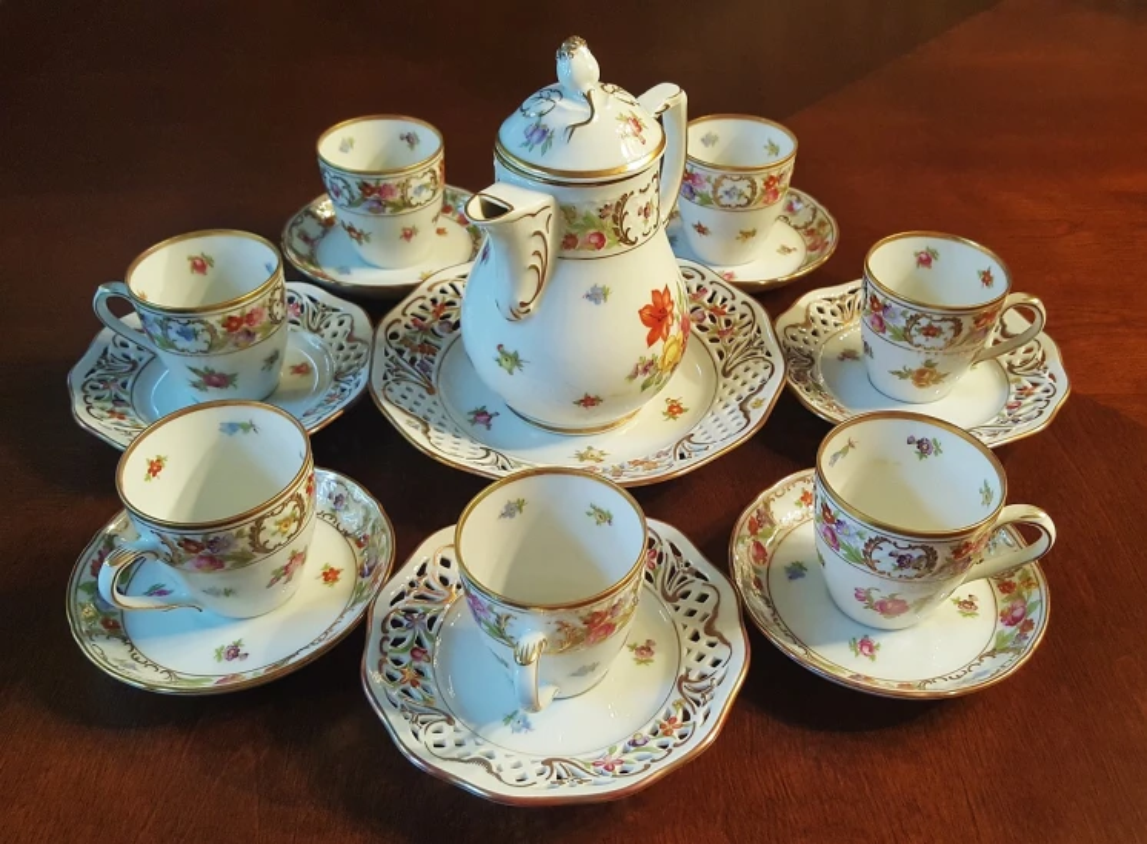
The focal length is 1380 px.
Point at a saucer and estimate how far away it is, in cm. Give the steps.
Location: (623, 452)
Edges: (371, 391), (777, 391)
Size in pixels = 777 - 371 = 406 px
True size ~ 16.8 cm
Depth = focal length * true size / size in pixels = 1380 * 16.8 / 406 = 57.1 cm
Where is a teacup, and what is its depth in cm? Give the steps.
Location: (552, 577)
Edges: (549, 469), (555, 697)
Size in pixels = sqrt((555 - 549)**2 + (697 - 469)**2) = 228 px
True size ~ 7.8 cm
Depth = focal length * true size / size in pixels = 1380 * 7.8 / 228 = 47.2 cm
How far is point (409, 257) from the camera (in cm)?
66.8
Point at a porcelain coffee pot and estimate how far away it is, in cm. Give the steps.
Location: (578, 251)
Edges: (563, 432), (585, 42)
Size in pixels = sqrt((585 - 563)**2 + (432 - 42)**2) = 391 px
True size ~ 14.7 cm
Depth = focal length * true size / size in pixels = 1380 * 14.7 / 391 = 51.9 cm
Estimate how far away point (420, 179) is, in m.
0.65
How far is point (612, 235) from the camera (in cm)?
51.1
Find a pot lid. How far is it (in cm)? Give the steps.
Location: (580, 125)
Edges: (498, 131), (658, 123)
Size in pixels = sqrt((658 - 498)**2 + (131 - 123)**2) = 160 px
True size ~ 5.8 cm
Depth = focal length * true size / size in pixels = 1380 * 5.8 / 160 = 50.0 cm
